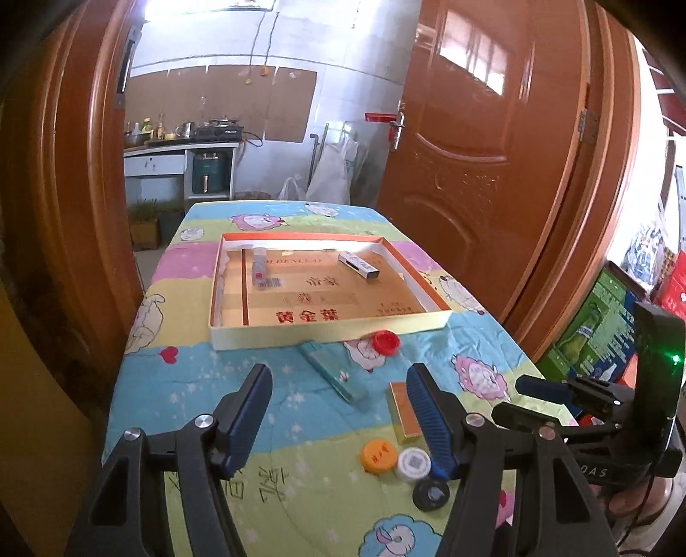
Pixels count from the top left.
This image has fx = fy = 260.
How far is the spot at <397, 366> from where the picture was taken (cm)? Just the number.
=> 28.1
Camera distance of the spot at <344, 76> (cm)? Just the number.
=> 160.4
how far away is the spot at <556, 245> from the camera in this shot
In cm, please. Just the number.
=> 48.7
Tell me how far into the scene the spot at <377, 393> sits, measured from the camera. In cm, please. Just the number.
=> 24.7
